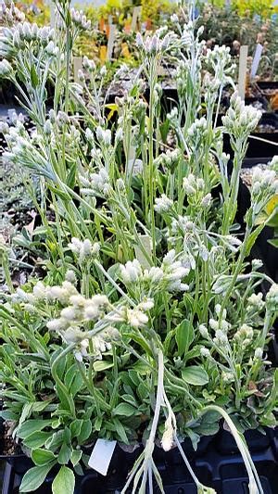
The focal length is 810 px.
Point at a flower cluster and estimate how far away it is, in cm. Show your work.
Pixel: (157, 274)
Edge pixels: (120, 273), (186, 274)
Size in the image = sqrt((186 - 120)^2 + (274 - 273)^2) = 66 px
True size ≈ 4.2 cm
Distance = focal length * true size / size in the image = 810 * 4.2 / 66 = 51.5 cm
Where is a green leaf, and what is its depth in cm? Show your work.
Pixel: (183, 336)
Edge pixels: (181, 356), (186, 319)
Size in the image = sqrt((186 - 181)^2 + (356 - 319)^2) = 37 px
True size ≈ 3.0 cm
Distance = focal length * true size / size in the image = 810 * 3.0 / 37 = 65.7 cm
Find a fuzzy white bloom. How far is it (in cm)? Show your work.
Pixel: (240, 118)
Edge pixels: (236, 92), (243, 137)
Size in the image = sqrt((243 - 236)^2 + (137 - 92)^2) = 46 px
True size ≈ 3.3 cm
Distance = focal length * true size / size in the image = 810 * 3.3 / 46 = 58.1 cm
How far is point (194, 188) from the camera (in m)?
0.588
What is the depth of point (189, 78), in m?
0.728
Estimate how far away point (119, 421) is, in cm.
63.3
